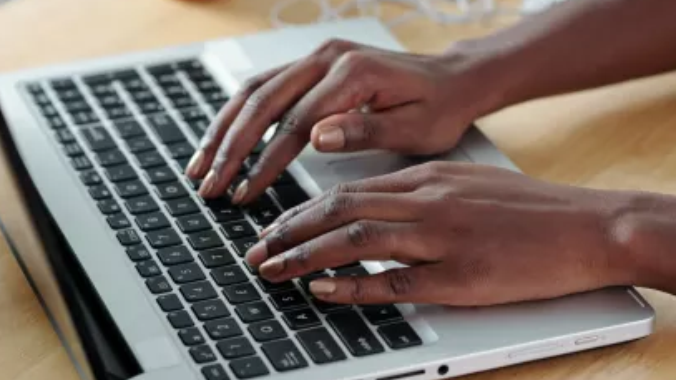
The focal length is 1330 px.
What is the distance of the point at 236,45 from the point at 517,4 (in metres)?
0.31

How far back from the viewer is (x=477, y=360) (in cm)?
82

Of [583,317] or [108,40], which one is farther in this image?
[108,40]

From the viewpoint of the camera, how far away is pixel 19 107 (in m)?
1.10

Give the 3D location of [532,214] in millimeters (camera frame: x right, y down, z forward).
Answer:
(130, 17, 894)

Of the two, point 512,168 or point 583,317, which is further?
point 512,168

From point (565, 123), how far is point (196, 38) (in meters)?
0.35

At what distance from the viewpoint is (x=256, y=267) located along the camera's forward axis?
897mm

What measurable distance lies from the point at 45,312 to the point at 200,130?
24cm

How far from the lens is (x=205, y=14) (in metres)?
1.29

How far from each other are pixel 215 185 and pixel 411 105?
18cm

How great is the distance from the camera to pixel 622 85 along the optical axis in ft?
3.93

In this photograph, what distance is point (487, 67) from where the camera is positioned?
1109 millimetres

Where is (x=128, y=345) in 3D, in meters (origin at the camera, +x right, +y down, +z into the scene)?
(-0.13, 0.10, 0.82)

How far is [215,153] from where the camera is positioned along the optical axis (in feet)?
3.34

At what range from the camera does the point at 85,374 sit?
0.78m

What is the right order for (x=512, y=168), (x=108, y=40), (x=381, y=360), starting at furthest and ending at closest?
(x=108, y=40) → (x=512, y=168) → (x=381, y=360)

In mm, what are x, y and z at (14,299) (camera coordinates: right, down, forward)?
(-222, 75, 912)

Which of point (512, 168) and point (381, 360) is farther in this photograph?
point (512, 168)

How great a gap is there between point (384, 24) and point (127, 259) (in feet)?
1.50

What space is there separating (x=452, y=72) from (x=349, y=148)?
5.2 inches

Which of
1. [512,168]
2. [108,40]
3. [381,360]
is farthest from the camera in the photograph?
[108,40]

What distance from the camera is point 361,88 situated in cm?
104
